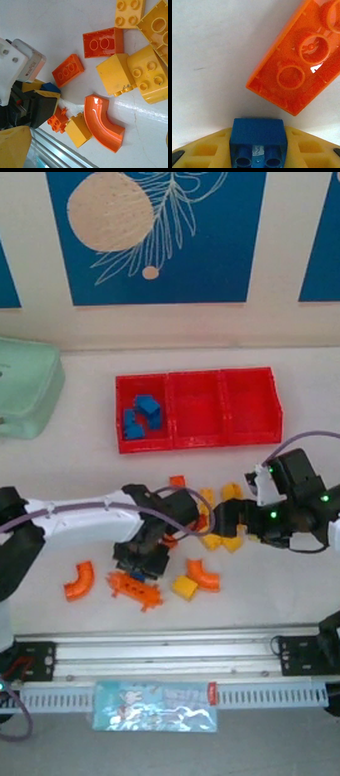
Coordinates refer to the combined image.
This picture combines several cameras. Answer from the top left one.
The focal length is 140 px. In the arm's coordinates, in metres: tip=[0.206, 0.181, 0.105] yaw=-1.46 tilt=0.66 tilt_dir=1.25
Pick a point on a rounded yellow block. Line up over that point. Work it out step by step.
Rounded yellow block: pixel (152, 78)
Spot straight below the gripper: (143, 98)
Offset right in the image ≈ 0.013 m
Offset up in the image ≈ 0.029 m
Image right, in the arm's axes = (cos(yaw), sin(yaw)) = (cos(-1.46), sin(-1.46)) = (0.111, -0.994)
Image up, in the arm's axes = (-sin(yaw), cos(yaw)) = (0.994, 0.111)
Move = offset right × image right + offset up × image up = 0.013 × (0.111, -0.994) + 0.029 × (0.994, 0.111) = (0.030, -0.010) m
Target = tip + move = (0.206, 0.181) + (0.030, -0.010) = (0.236, 0.171) m
Distance to move = √(0.030² + (-0.010)²) = 0.032 m
Lined up before moving (within 0.02 m)? 0.032 ≥ 0.02, so no
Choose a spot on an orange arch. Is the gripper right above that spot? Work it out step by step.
Orange arch: pixel (101, 120)
Spot straight below the gripper: (143, 98)
Offset right in the image ≈ -0.051 m
Offset up in the image ≈ -0.039 m
Image right, in the arm's axes = (cos(yaw), sin(yaw)) = (cos(-1.46), sin(-1.46)) = (0.111, -0.994)
Image up, in the arm's axes = (-sin(yaw), cos(yaw)) = (0.994, 0.111)
Move = offset right × image right + offset up × image up = -0.051 × (0.111, -0.994) + (-0.039) × (0.994, 0.111) = (-0.044, 0.046) m
Target = tip + move = (0.206, 0.181) + (-0.044, 0.046) = (0.162, 0.227) m
Distance to move = √((-0.044)² + 0.046²) = 0.064 m
Lined up (within 0.02 m)? 0.064 ≥ 0.02, so no
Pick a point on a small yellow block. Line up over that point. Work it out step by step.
Small yellow block: pixel (77, 131)
Spot straight below the gripper: (143, 98)
Offset right in the image ≈ -0.086 m
Offset up in the image ≈ -0.061 m
Image right, in the arm's axes = (cos(yaw), sin(yaw)) = (cos(-1.46), sin(-1.46)) = (0.111, -0.994)
Image up, in the arm's axes = (-sin(yaw), cos(yaw)) = (0.994, 0.111)
Move = offset right × image right + offset up × image up = -0.086 × (0.111, -0.994) + (-0.061) × (0.994, 0.111) = (-0.070, 0.079) m
Target = tip + move = (0.206, 0.181) + (-0.070, 0.079) = (0.136, 0.260) m
Distance to move = √((-0.070)² + 0.079²) = 0.106 m
Lined up before moving (within 0.02 m)? 0.106 ≥ 0.02, so no
